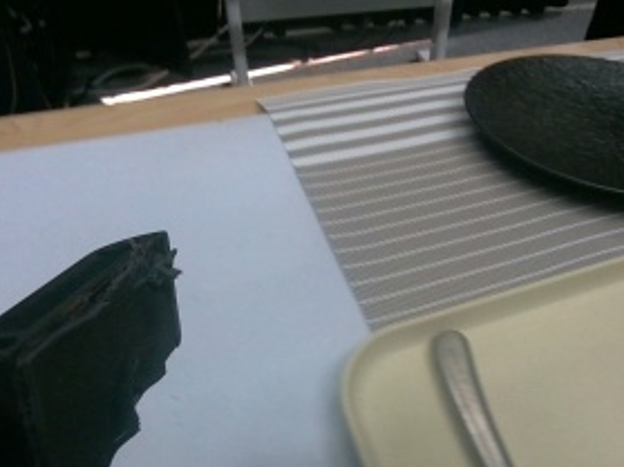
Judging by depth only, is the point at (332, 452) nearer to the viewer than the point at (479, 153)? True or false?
True.
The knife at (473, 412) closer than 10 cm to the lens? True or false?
False.
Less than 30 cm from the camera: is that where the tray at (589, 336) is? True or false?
True.
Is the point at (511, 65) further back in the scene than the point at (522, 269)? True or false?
True.
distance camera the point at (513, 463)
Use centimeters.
17.8 cm.
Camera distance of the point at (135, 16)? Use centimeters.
160.2 cm.
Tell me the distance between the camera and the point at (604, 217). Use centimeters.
28.3 cm.
